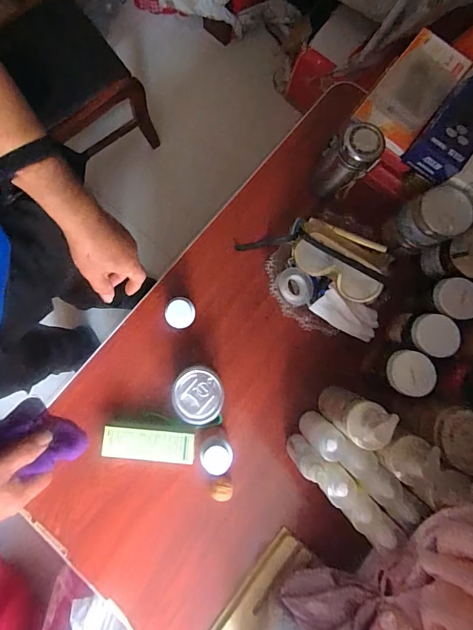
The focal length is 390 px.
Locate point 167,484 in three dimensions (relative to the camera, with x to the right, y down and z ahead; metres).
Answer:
(-0.123, 0.272, 0.727)

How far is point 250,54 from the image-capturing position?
1498 millimetres

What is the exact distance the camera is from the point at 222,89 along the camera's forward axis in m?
1.554

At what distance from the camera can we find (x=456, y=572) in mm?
492

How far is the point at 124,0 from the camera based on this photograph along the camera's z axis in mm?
1376

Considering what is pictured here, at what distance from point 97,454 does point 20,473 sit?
0.848 ft

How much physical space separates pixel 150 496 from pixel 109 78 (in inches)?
40.07

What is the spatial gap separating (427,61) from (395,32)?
561mm

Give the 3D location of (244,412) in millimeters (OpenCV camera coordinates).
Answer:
(8, 157, 739)

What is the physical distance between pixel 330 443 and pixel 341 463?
1.64 inches

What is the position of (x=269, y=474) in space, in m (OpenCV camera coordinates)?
(0.050, 0.259, 0.757)

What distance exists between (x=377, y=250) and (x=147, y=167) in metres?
1.228

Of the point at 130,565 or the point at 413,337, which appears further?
the point at 130,565

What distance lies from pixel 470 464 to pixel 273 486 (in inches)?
12.41

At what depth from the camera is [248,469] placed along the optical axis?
2.441ft

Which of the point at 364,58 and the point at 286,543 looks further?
the point at 364,58

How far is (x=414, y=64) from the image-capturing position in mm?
588

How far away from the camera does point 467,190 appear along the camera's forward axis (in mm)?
602

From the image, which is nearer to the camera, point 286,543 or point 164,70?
point 286,543

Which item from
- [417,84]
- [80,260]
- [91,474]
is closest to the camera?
[80,260]

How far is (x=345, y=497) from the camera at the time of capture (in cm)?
63.8

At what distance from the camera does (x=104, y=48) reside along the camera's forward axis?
0.967 meters

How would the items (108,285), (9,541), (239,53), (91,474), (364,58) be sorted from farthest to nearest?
(239,53), (9,541), (364,58), (91,474), (108,285)
